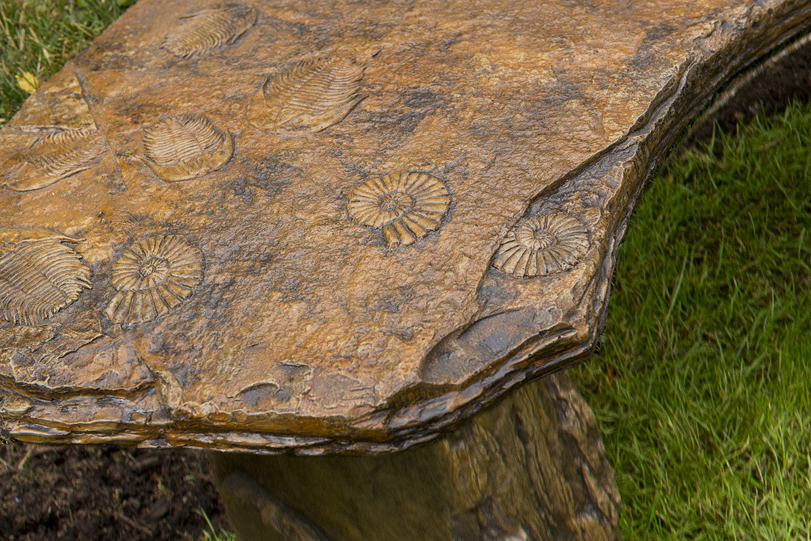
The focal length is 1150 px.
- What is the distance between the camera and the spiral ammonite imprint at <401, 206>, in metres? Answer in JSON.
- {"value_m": 0.689}
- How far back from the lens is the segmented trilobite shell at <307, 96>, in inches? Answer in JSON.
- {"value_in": 31.0}
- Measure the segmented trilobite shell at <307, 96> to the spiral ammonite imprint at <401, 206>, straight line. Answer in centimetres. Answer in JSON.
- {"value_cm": 14.3}
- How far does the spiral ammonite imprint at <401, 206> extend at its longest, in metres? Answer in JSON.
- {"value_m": 0.062}
